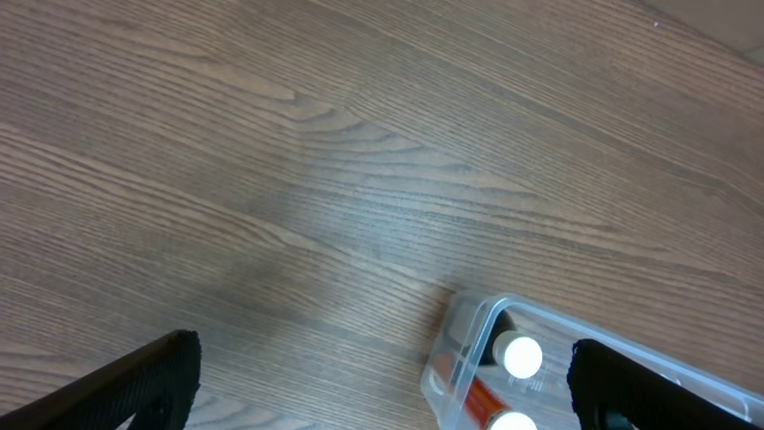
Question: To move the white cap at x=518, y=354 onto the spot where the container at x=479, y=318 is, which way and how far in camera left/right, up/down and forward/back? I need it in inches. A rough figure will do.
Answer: 1 inch left, 1 inch up, 2 inches forward.

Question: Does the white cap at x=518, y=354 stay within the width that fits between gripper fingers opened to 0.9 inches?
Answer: Nope.

